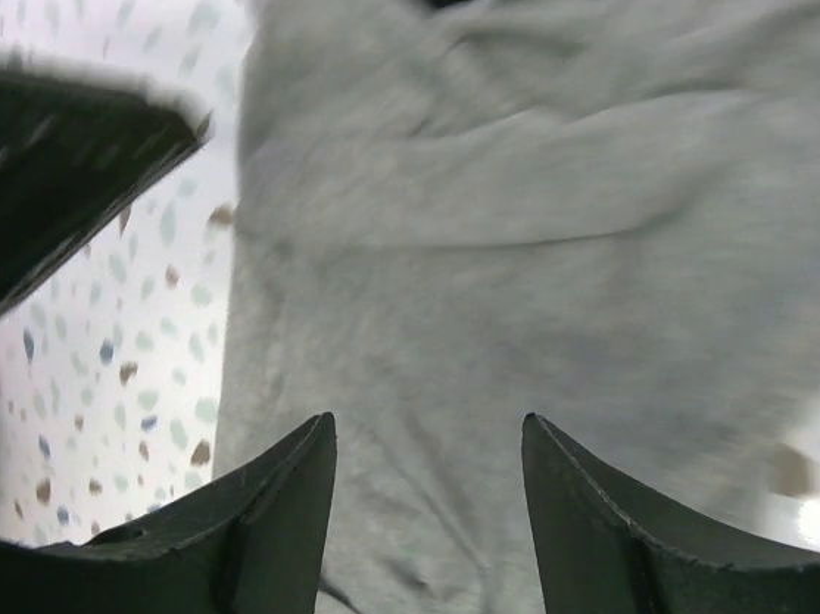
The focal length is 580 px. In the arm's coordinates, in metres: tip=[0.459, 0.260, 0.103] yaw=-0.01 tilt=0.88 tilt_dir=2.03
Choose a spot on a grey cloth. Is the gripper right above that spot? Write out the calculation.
Grey cloth: at (599, 215)
Going straight down, the gripper lands at: (519, 387)
Error right in the image: about 0.026 m
Error up in the image: about 0.059 m
Image right, in the arm's axes = (cos(yaw), sin(yaw)) = (cos(-0.01), sin(-0.01)) = (1.000, -0.010)
Image up, in the arm's axes = (-sin(yaw), cos(yaw)) = (0.010, 1.000)
Move = error right * image right + error up * image up = 0.026 * (1.000, -0.010) + 0.059 * (0.010, 1.000) = (0.027, 0.059) m
Target = tip + move = (0.459, 0.260) + (0.027, 0.059) = (0.486, 0.319) m
Length of the move = sqrt(0.027^2 + 0.059^2) = 0.065 m
Lined up (within 0.02 m)? 0.065 >= 0.02, so no
